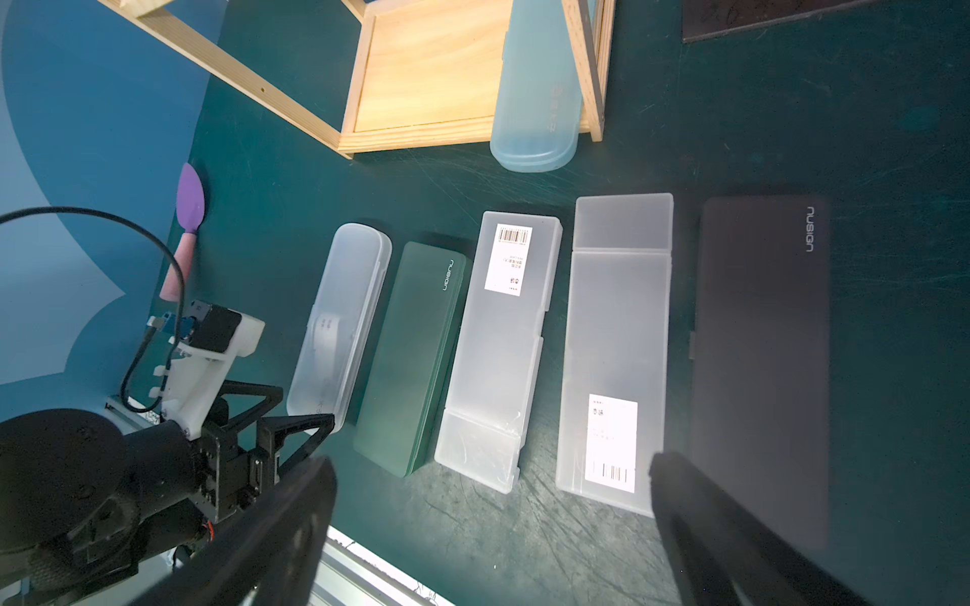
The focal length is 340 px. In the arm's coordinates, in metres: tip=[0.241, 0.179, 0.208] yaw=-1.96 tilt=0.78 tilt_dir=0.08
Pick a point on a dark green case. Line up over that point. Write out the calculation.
Dark green case: pixel (415, 356)
Going straight down, the gripper lands at: (581, 414)
Offset right in the picture ≈ -0.151 m
Offset up in the picture ≈ 0.041 m
Picture right, in the arm's axes = (cos(yaw), sin(yaw)) = (cos(-1.96), sin(-1.96)) = (-0.379, -0.925)
Picture up, in the arm's axes = (-sin(yaw), cos(yaw)) = (0.925, -0.379)
Move = offset right × picture right + offset up × picture up = -0.151 × (-0.379, -0.925) + 0.041 × (0.925, -0.379) = (0.095, 0.124) m
Target = tip + move = (0.241, 0.179) + (0.095, 0.124) = (0.336, 0.303) m
Length of the move = √(0.095² + 0.124²) = 0.156 m
Lined up to begin with (within 0.02 m)? 0.156 ≥ 0.02, so no
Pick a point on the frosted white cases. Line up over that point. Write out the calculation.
Frosted white cases: pixel (497, 356)
Going straight down, the gripper lands at: (581, 414)
Offset right in the picture ≈ -0.067 m
Offset up in the picture ≈ 0.040 m
Picture right, in the arm's axes = (cos(yaw), sin(yaw)) = (cos(-1.96), sin(-1.96)) = (-0.379, -0.925)
Picture up, in the arm's axes = (-sin(yaw), cos(yaw)) = (0.925, -0.379)
Move = offset right × picture right + offset up × picture up = -0.067 × (-0.379, -0.925) + 0.040 × (0.925, -0.379) = (0.062, 0.047) m
Target = tip + move = (0.241, 0.179) + (0.062, 0.047) = (0.303, 0.226) m
Length of the move = √(0.062² + 0.047²) = 0.078 m
Lined up to begin with (within 0.02 m)? 0.078 ≥ 0.02, so no
